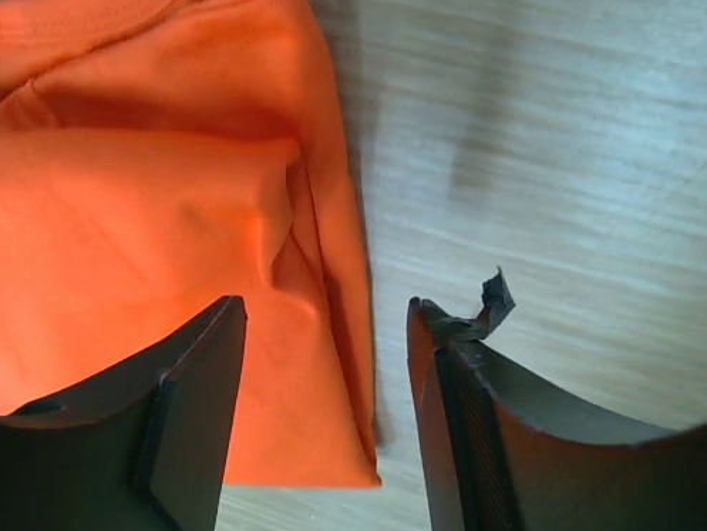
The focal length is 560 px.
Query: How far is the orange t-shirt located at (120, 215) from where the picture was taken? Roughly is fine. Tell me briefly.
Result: 16 centimeters.
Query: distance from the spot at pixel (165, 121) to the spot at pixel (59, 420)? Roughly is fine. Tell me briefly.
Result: Around 12 centimeters.
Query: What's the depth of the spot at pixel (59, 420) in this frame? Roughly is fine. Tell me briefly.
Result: I'd estimate 6 centimeters.
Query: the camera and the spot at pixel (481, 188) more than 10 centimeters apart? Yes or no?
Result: yes
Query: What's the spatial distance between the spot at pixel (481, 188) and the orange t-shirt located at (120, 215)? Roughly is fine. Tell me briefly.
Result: Approximately 11 centimeters.
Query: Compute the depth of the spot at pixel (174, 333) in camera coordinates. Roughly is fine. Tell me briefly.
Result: The depth is 11 centimeters.
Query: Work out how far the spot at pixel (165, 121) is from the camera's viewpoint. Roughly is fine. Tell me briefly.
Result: Looks like 17 centimeters.
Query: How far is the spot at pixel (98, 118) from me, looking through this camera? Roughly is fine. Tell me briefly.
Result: 18 centimeters from the camera.
